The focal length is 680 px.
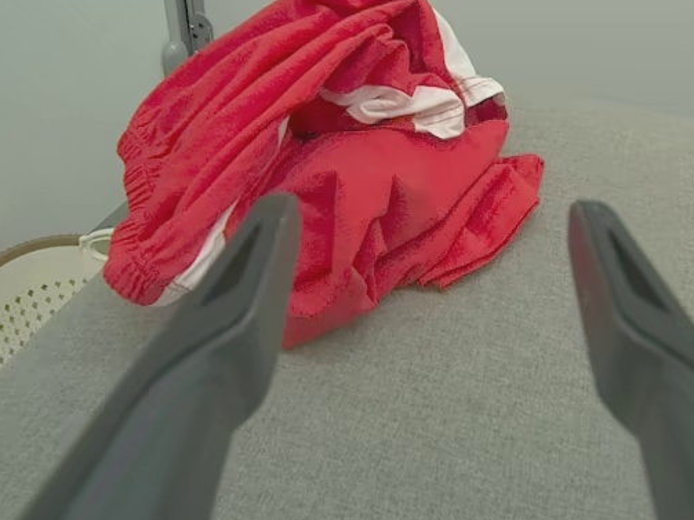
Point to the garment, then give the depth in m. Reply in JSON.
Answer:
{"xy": [344, 140], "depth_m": 0.347}

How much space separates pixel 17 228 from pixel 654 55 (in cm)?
76.1

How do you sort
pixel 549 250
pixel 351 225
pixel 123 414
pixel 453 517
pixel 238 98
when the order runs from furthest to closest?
pixel 549 250, pixel 238 98, pixel 351 225, pixel 453 517, pixel 123 414

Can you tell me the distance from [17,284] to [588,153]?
1.865 feet

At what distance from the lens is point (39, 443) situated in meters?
0.30

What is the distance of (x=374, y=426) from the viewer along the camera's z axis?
0.29 m

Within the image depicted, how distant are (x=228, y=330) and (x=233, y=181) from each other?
8.47 inches

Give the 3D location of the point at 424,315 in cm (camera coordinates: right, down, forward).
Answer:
(3.8, 2.6, 32.8)

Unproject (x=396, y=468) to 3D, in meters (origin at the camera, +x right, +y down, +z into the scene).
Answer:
(0.020, 0.081, 0.273)

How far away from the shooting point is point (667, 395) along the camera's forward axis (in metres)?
0.07

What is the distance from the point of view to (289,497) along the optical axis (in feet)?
0.88

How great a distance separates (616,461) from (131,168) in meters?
0.28

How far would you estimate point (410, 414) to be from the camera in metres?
0.29

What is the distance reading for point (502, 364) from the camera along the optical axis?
0.30 meters

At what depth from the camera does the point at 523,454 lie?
0.891 feet

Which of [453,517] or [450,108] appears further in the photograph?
[450,108]

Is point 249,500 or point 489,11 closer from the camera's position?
point 249,500

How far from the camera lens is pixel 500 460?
0.27 meters
